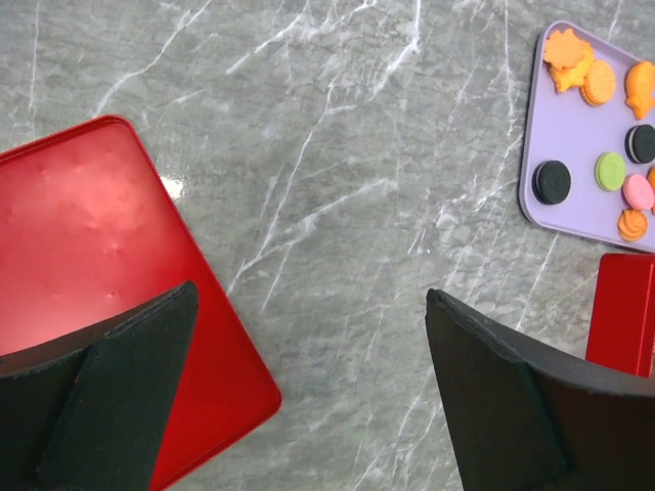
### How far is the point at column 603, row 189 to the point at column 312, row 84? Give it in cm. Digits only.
36.5

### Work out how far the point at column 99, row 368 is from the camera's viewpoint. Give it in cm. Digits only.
8.6

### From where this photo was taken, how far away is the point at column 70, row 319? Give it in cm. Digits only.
26.6

